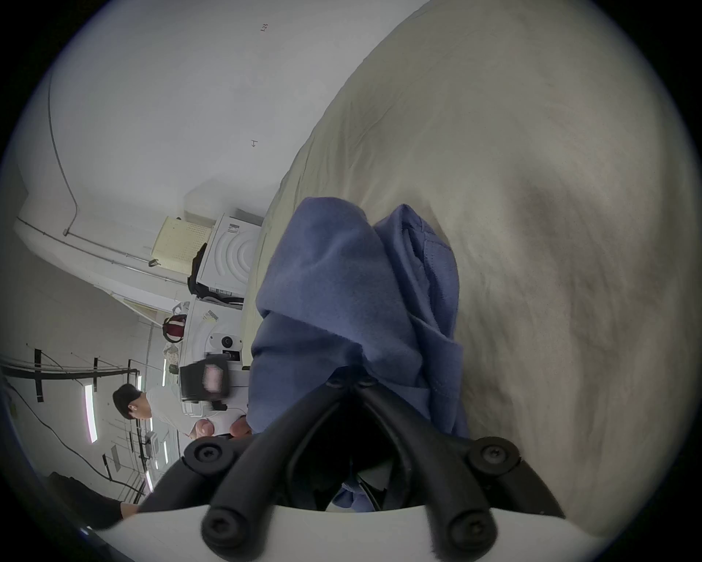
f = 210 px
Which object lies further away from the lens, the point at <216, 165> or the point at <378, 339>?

Between the point at <216, 165> and the point at <378, 339>, the one lying at greater depth is the point at <216, 165>.

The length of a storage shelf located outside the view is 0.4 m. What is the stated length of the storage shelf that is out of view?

0.4 m

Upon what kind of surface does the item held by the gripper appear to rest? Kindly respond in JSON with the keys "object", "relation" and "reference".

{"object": "blue cloth", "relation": "on", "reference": "pale fabric-covered surface"}

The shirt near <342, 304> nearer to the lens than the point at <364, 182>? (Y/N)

Y.

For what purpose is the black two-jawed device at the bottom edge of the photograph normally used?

It is normally used to grasp and hold objects.

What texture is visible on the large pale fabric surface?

Soft wrinkles and creases

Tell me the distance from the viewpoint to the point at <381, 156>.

Seen from the camera, the point at <381, 156> lies at a depth of 6.4 in.

